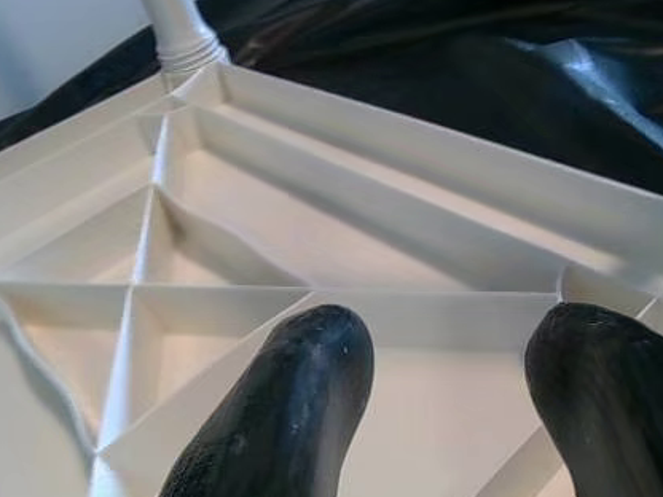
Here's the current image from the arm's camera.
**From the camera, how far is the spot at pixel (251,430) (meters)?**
0.068 meters.

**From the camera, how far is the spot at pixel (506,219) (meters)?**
0.270 meters.

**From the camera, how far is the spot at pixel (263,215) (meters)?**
0.334 meters.

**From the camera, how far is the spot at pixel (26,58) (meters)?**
0.646 meters.

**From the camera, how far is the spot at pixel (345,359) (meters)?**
0.090 meters.

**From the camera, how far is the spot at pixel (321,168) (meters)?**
0.325 meters.

